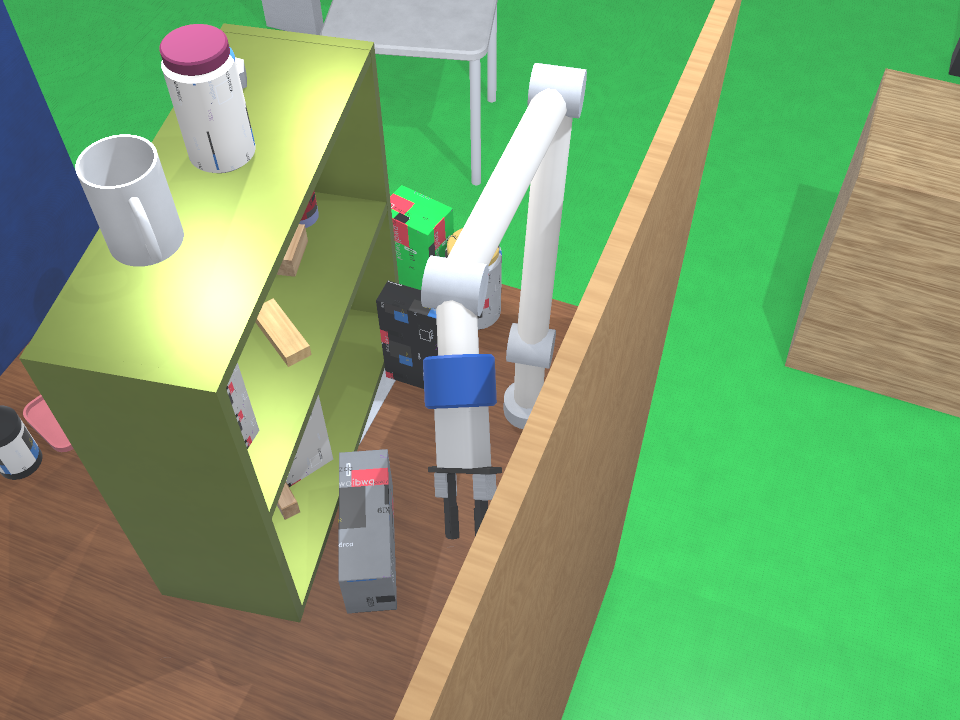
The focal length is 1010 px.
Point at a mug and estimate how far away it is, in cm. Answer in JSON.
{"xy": [130, 202], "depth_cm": 89.4}
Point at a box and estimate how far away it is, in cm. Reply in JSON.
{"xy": [406, 332], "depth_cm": 139.0}
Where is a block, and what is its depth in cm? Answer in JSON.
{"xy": [282, 333], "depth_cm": 119.9}
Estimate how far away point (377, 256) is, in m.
1.448
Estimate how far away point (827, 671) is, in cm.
207.4
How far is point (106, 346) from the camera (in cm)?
90.6
